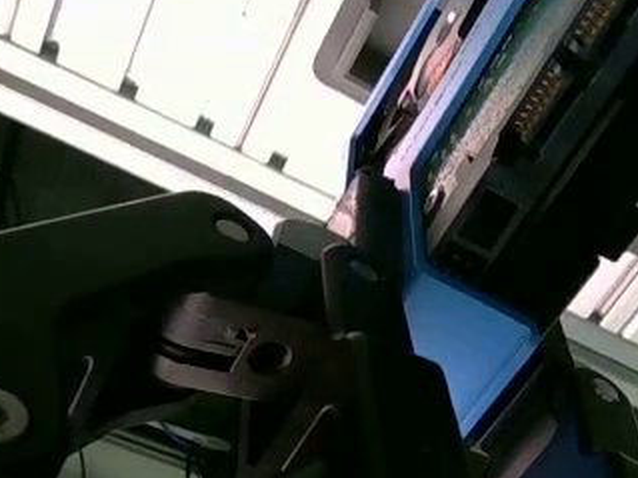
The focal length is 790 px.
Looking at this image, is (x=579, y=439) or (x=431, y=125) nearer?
(x=579, y=439)

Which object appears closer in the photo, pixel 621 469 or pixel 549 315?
pixel 621 469

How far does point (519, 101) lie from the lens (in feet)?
0.405

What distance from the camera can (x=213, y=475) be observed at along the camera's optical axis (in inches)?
50.98

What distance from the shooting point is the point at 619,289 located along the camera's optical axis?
42.8 centimetres

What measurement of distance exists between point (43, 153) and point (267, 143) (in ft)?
3.248

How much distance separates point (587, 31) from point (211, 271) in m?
0.064

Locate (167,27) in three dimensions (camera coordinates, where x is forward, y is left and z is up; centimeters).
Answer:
(38.9, 7.1, 9.9)

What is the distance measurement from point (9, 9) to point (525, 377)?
340 mm

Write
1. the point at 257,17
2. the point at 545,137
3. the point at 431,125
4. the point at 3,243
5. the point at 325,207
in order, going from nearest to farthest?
the point at 3,243, the point at 545,137, the point at 431,125, the point at 257,17, the point at 325,207

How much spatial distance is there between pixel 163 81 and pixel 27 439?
0.348 metres

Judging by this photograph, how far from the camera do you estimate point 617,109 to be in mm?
117

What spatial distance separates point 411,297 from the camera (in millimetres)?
129

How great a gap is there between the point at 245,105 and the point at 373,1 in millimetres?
81

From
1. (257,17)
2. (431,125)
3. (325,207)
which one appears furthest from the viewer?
(325,207)

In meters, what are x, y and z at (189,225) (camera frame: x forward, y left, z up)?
(0.107, 0.017, 0.002)

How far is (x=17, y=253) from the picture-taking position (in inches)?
3.56

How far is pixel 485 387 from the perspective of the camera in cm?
13.5

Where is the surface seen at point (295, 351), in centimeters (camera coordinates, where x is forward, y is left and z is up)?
(11.0, 0.3, -1.6)

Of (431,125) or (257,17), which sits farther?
(257,17)

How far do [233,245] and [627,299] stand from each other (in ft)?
1.226

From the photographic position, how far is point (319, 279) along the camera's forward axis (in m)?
0.116

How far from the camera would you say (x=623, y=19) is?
4.47 inches
